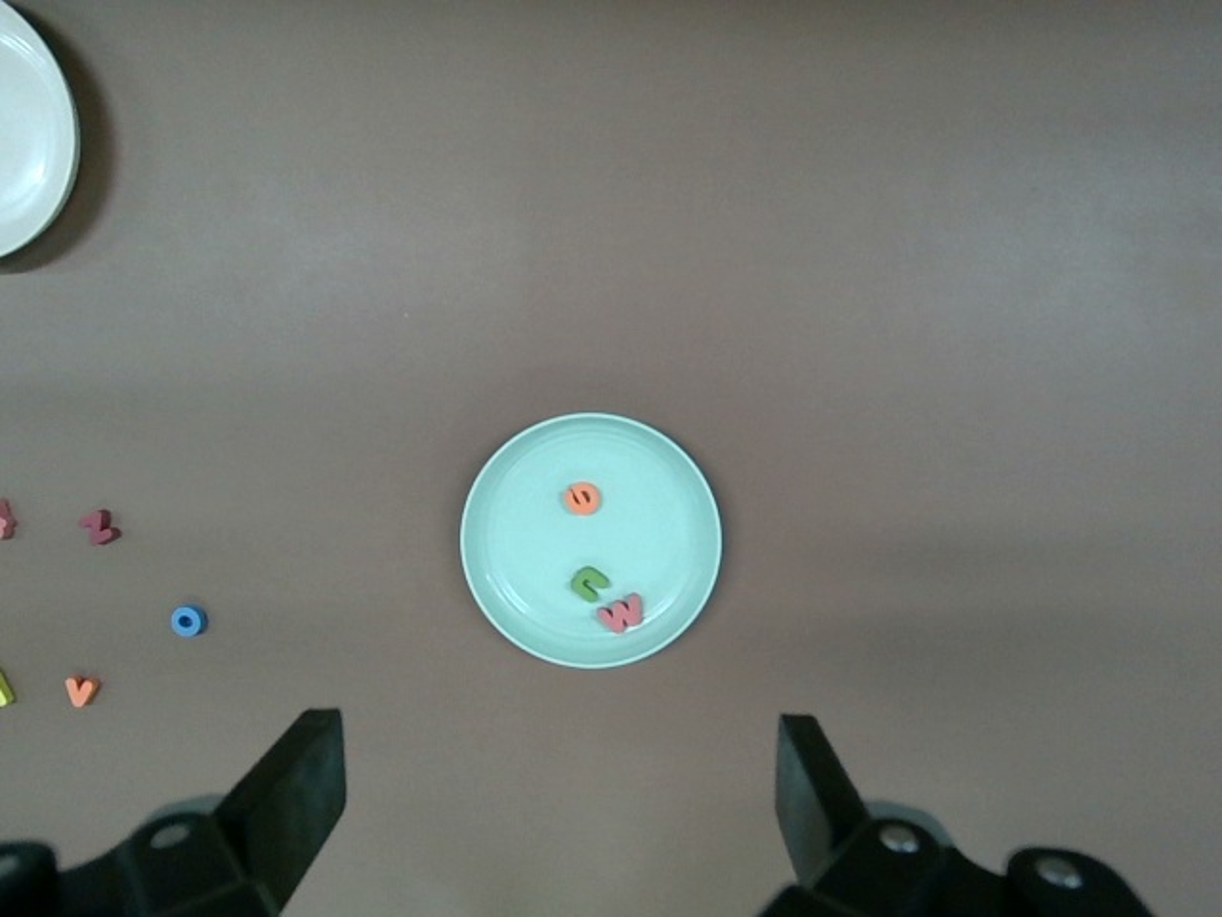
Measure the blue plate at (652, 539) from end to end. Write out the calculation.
True size ≈ 19.8 cm
Edges: (499, 449), (682, 631)
Apparent size = √((682 − 499)² + (631 − 449)²) = 258 px
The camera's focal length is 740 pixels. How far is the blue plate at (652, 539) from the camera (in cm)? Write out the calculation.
Distance = focal length × true size / apparent size = 740 × 19.8 / 258 = 56.8 cm
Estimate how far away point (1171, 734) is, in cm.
59.1
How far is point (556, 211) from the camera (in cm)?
55.5
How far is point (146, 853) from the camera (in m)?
0.101
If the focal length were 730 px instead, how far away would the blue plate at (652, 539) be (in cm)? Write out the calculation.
Distance = focal length × true size / apparent size = 730 × 19.8 / 258 = 56.0 cm
